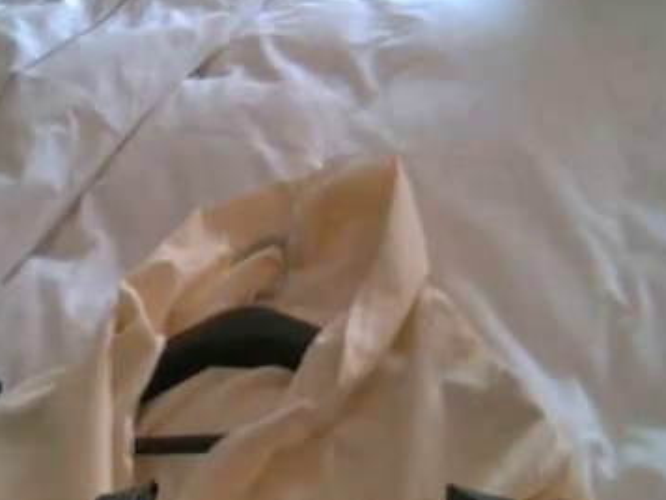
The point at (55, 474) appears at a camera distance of 41.6 cm.
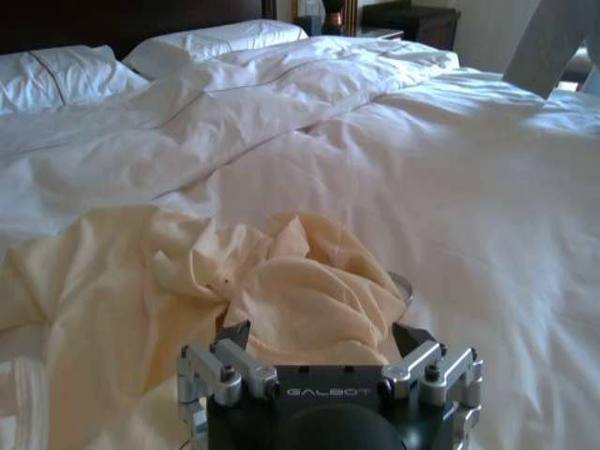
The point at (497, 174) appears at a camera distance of 56.9 cm.
